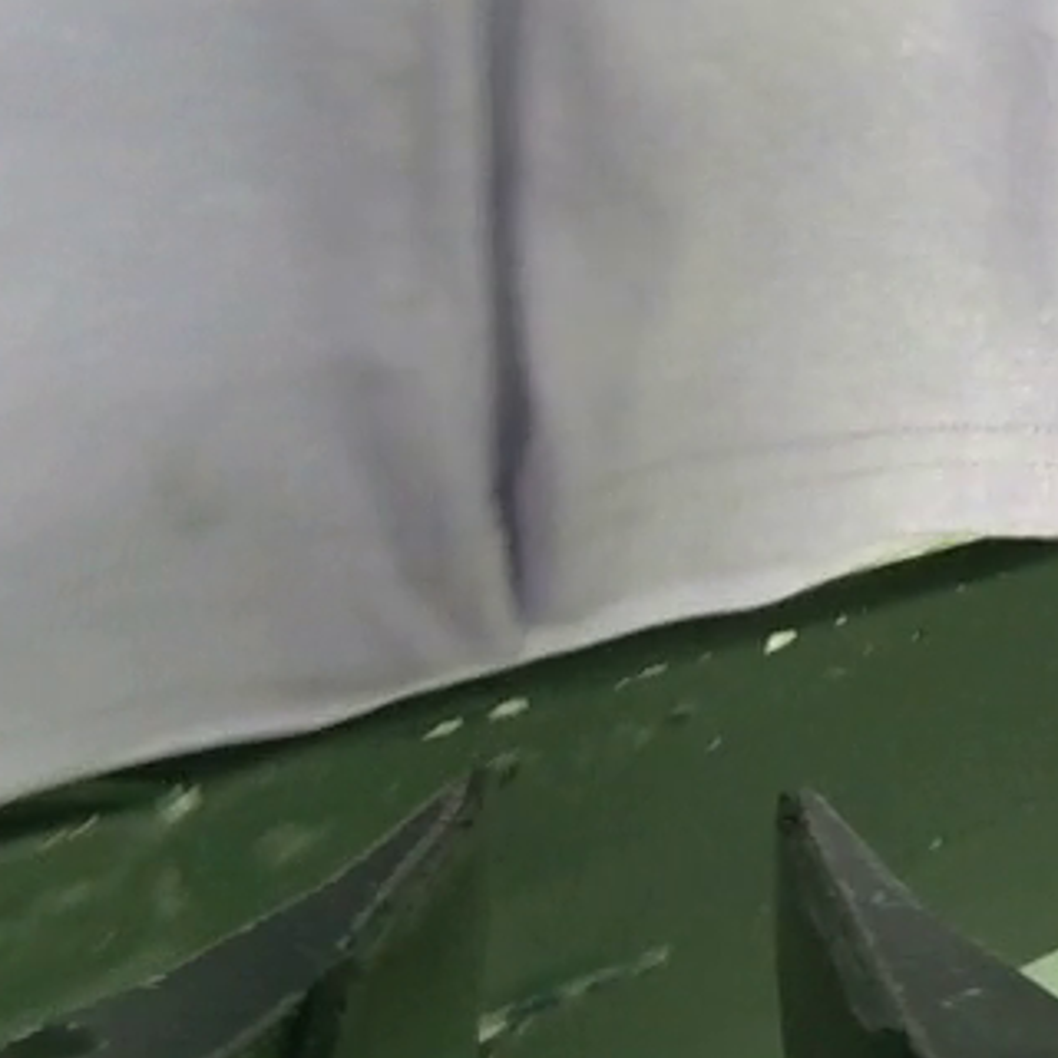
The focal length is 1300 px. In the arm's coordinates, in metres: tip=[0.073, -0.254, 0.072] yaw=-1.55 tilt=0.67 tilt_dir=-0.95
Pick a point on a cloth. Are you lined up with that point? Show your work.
Cloth: pixel (246, 295)
Spot straight below the gripper: (426, 601)
Gap right in the picture ≈ -0.019 m
Gap up in the picture ≈ 0.048 m
Picture right, in the arm's axes = (cos(yaw), sin(yaw)) = (cos(-1.55), sin(-1.55)) = (0.021, -1.000)
Picture up, in the arm's axes = (-sin(yaw), cos(yaw)) = (1.000, 0.021)
Move = gap right × picture right + gap up × picture up = -0.019 × (0.021, -1.000) + 0.048 × (1.000, 0.021) = (0.048, 0.020) m
New position = tip + move = (0.073, -0.254) + (0.048, 0.020) = (0.121, -0.234) m
Distance to move = √(0.048² + 0.020²) = 0.052 m
Lined up (within 0.02 m)? 0.052 ≥ 0.02, so no
